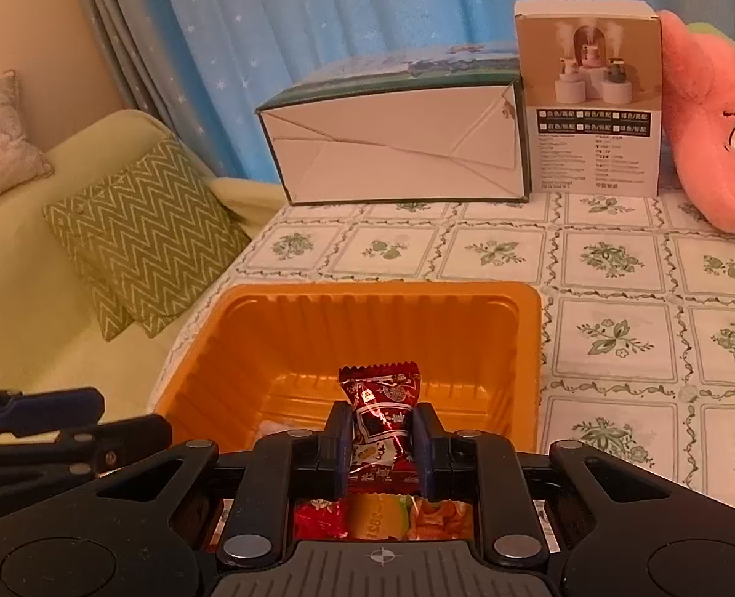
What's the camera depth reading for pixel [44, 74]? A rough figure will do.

It's 40 in away.

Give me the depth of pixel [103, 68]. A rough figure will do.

Roughly 47 in.

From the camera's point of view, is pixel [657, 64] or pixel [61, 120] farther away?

Pixel [61, 120] is more distant.

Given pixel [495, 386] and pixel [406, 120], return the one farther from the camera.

It's pixel [406, 120].

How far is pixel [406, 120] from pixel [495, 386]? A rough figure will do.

Best guess: 11 in.

